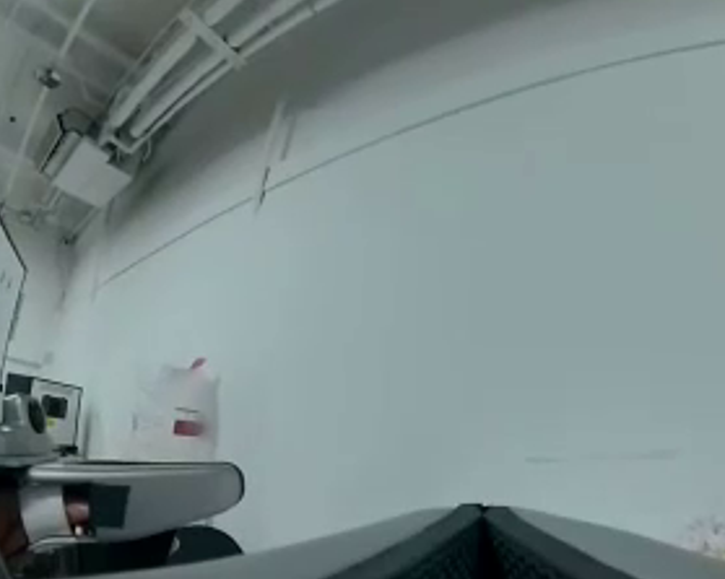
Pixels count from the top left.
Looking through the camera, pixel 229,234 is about 1.878 m away.
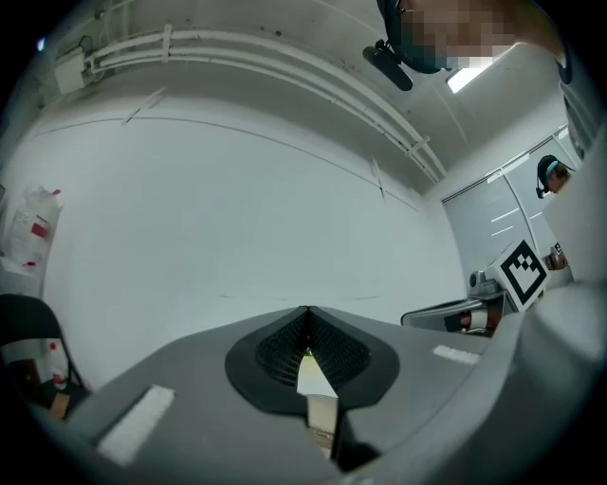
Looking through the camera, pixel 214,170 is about 0.662 m away.
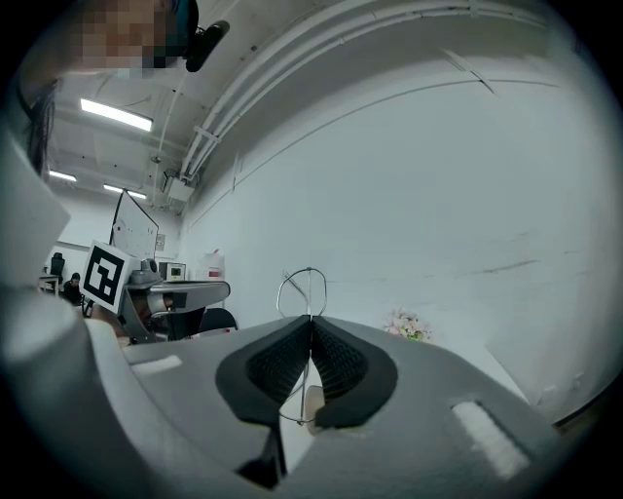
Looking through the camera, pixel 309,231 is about 0.832 m away.
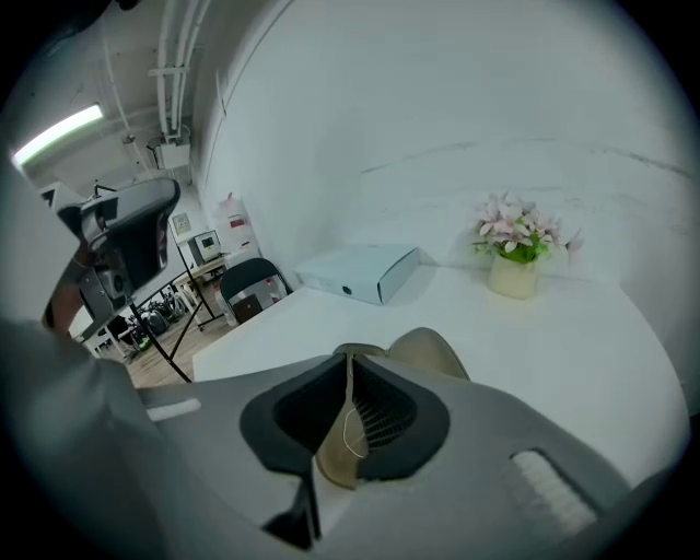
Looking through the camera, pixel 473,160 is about 0.268 m away.
